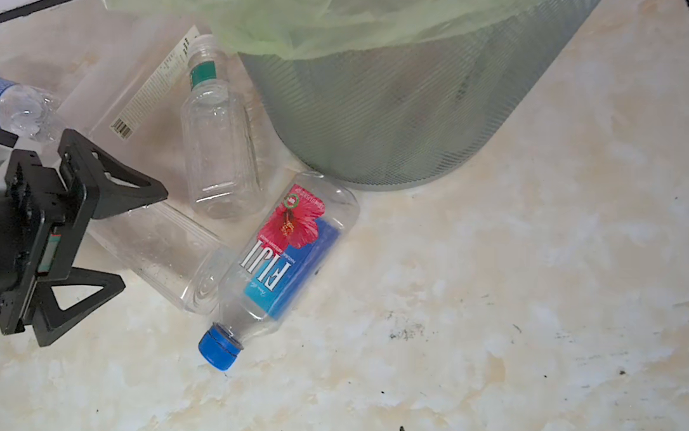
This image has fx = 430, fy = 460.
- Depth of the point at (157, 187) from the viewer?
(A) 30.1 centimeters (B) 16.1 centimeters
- (A) 30.1 centimeters
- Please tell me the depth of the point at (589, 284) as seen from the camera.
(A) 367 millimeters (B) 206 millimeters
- (A) 367 millimeters
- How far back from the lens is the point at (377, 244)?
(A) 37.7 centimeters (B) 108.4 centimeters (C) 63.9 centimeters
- (A) 37.7 centimeters
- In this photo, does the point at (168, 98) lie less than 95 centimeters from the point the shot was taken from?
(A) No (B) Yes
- (B) Yes
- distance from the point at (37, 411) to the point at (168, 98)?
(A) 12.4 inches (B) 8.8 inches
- (A) 12.4 inches
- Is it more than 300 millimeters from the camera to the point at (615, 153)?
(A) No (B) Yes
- (B) Yes
